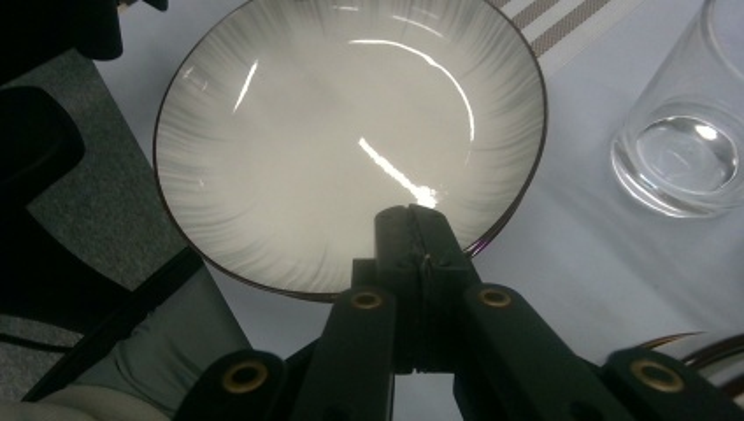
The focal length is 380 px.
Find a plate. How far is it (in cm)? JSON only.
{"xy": [351, 107], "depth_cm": 22.5}
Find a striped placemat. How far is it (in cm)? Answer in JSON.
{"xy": [558, 23], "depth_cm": 24.1}
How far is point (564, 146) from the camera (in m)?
0.21
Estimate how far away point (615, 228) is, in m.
0.19
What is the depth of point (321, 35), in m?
0.23
